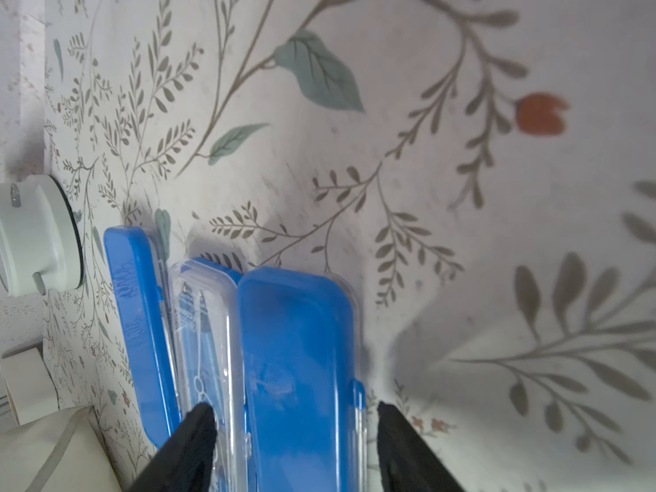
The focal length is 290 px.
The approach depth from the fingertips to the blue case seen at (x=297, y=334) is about 19mm.
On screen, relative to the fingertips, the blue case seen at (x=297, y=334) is higher.
